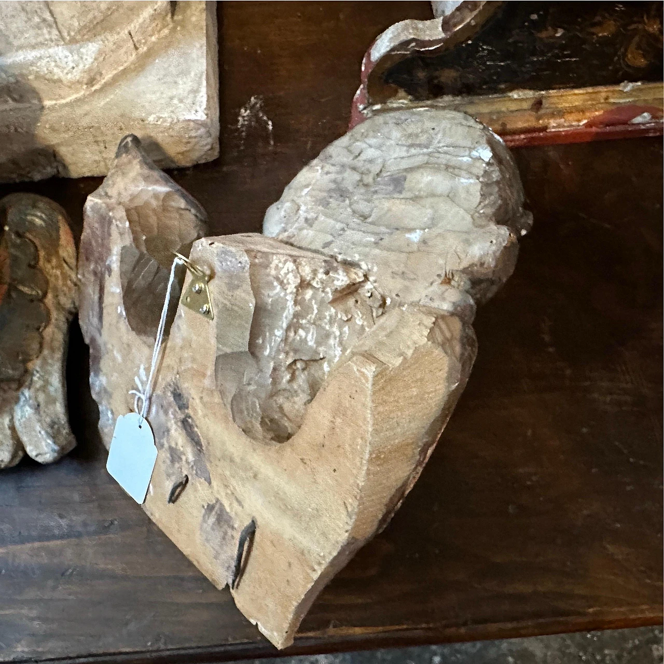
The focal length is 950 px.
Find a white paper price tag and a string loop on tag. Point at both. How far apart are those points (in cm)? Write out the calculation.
White paper price tag: at (132, 455), depth ≈ 38.7 cm
String loop on tag: at (156, 348), depth ≈ 37.6 cm
Gap in the image plane ≈ 4.6 cm
Depth gap = 38.7 - 37.6 = 1.1 cm
Total distance = √(gap in the image plane² + depth gap²) = √(4.6² + 1.1²) = 4.7 cm
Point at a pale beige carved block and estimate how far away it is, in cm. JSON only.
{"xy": [299, 346], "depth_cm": 34.4}
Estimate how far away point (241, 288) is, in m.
0.344
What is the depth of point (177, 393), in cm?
37.1
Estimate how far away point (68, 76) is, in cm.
45.0
